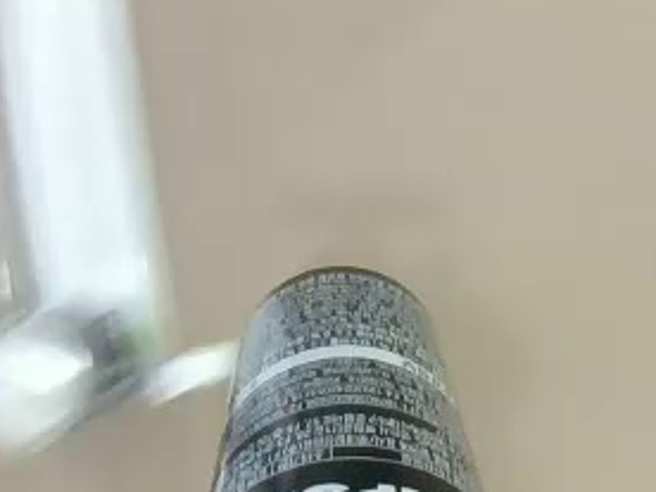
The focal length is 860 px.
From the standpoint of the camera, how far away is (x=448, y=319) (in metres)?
0.478

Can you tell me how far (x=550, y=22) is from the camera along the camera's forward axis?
18.87 inches

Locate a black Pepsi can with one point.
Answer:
(336, 426)

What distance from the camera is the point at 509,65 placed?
47.9 centimetres

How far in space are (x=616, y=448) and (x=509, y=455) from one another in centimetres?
6.5

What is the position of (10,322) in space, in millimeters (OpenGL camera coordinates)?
(-186, -42, -480)

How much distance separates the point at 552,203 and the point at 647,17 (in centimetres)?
12.9

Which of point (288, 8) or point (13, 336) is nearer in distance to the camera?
point (13, 336)

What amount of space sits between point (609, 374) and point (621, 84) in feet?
0.556

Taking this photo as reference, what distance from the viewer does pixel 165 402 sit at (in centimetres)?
47.9

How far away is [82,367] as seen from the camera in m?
0.342

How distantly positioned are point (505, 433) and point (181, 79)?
0.275 m

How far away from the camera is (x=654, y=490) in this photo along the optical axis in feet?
1.558

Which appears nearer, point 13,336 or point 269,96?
point 13,336

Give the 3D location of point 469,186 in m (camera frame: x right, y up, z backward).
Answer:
(0.080, 0.034, -0.479)

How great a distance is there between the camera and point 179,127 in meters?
0.482

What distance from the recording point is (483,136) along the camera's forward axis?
1.572ft
